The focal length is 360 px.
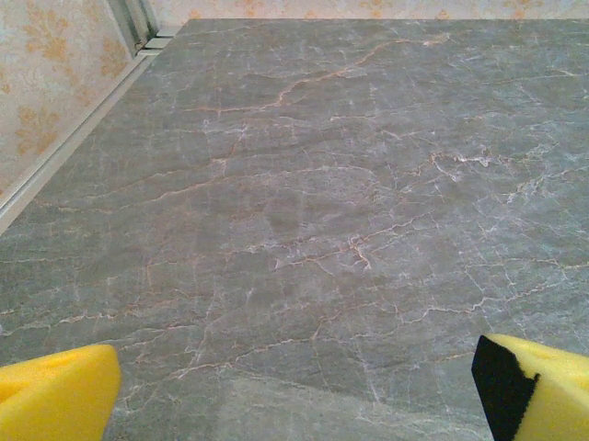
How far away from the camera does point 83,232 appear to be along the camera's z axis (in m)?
0.225

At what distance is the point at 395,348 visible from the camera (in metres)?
0.164

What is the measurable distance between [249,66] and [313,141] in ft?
0.427

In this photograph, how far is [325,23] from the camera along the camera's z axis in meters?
0.384

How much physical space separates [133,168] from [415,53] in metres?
0.264

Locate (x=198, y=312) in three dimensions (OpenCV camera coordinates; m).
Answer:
(-0.046, 0.046, 0.183)

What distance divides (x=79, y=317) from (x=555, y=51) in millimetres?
411

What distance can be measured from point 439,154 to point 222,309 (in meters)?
0.171

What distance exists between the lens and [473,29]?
1.138 feet

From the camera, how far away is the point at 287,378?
0.523 feet

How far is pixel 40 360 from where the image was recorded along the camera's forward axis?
83mm

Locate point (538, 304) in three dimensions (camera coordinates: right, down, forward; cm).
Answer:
(11.8, 4.0, 17.1)

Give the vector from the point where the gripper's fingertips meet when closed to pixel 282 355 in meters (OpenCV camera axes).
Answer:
(-0.004, 0.027, 0.073)

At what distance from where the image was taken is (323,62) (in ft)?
1.085

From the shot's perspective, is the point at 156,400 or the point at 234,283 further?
the point at 234,283

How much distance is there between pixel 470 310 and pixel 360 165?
0.369 ft

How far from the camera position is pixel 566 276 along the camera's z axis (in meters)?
0.179

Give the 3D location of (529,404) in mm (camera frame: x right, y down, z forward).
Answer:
(48, 37, 72)

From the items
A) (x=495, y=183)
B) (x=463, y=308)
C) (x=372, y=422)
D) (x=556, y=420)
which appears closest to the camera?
(x=556, y=420)

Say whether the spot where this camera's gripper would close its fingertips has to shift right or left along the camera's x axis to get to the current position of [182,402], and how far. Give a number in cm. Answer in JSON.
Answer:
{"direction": "left", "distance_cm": 4.8}

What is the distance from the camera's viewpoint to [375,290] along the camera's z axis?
0.183m

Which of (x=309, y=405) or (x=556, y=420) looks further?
(x=309, y=405)

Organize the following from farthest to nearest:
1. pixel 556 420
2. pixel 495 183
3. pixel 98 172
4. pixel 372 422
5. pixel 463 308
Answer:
pixel 98 172 > pixel 495 183 > pixel 463 308 > pixel 372 422 > pixel 556 420

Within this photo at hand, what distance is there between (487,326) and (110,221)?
8.64 inches

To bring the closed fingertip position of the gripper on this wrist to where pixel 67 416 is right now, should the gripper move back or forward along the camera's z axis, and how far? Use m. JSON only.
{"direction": "back", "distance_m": 0.018}

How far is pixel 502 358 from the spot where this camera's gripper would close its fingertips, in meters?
0.049

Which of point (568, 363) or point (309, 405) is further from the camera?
point (309, 405)
